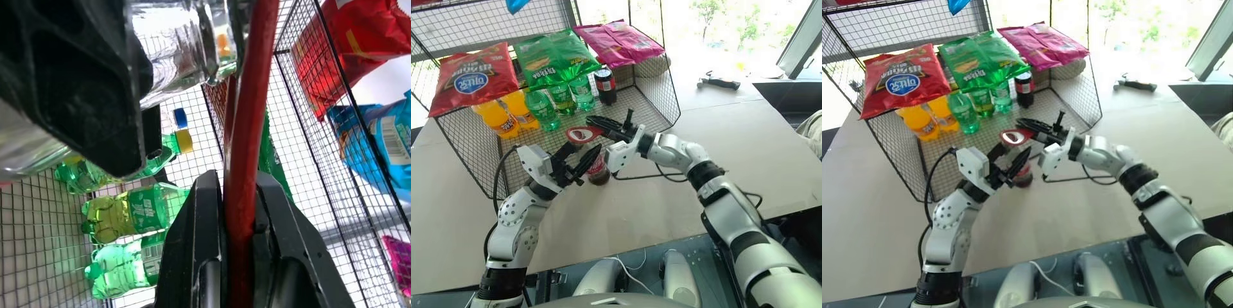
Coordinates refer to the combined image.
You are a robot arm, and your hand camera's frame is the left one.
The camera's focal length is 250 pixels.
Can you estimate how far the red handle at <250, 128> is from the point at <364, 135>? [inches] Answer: 10.9 inches
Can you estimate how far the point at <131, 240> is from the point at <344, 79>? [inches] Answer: 12.6 inches
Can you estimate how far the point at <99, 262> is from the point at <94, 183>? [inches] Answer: 3.8 inches
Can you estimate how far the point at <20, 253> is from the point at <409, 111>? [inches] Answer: 13.5 inches
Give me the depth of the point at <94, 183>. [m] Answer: 0.283 metres
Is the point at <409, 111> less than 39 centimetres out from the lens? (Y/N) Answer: Y
